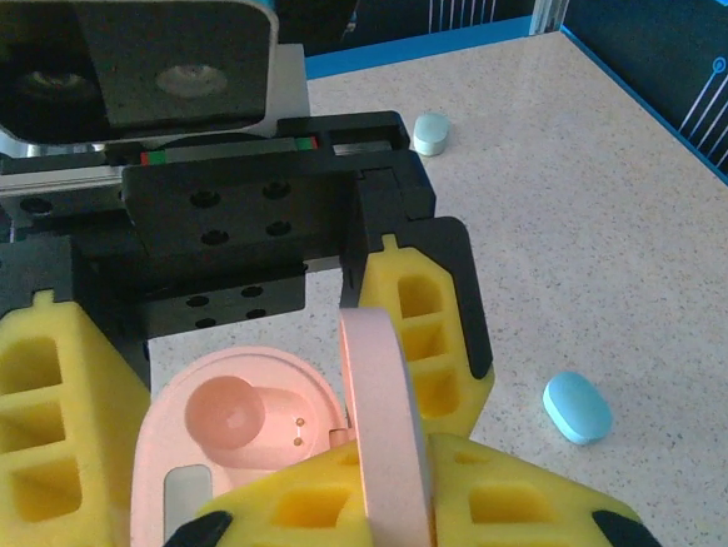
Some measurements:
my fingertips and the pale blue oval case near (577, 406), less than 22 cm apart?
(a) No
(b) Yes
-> (a) No
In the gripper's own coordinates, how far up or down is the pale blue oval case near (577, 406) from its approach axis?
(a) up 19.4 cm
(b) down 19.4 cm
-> (b) down 19.4 cm
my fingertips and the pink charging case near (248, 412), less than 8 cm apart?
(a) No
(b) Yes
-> (b) Yes
